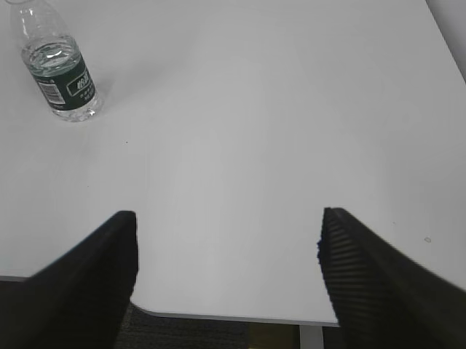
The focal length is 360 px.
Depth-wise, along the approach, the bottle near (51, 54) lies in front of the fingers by 11.6 inches.
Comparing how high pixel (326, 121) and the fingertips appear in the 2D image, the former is higher.
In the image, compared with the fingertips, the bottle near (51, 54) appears higher.
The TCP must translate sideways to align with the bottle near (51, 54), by 7.2 inches to the left.
